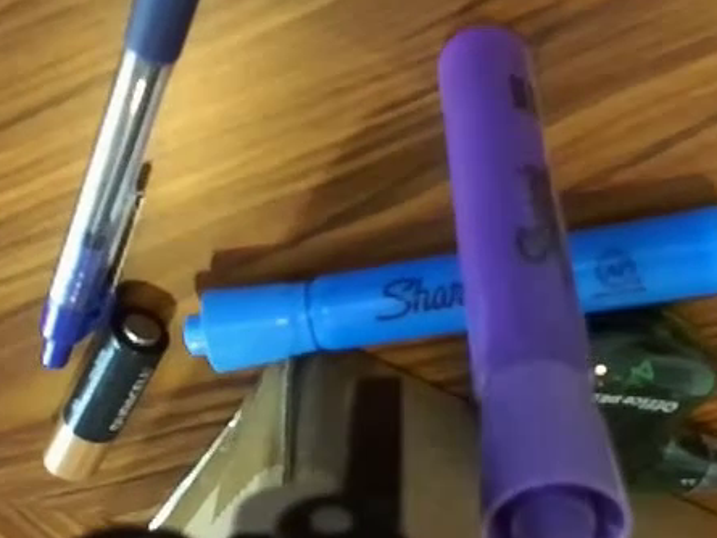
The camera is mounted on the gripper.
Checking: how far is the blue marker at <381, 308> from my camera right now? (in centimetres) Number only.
24.8
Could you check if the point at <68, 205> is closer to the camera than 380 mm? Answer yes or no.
yes
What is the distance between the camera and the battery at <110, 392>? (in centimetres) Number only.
26.5
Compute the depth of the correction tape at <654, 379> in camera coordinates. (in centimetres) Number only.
25.7
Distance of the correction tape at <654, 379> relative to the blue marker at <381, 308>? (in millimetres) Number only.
63
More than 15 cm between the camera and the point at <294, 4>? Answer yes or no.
yes
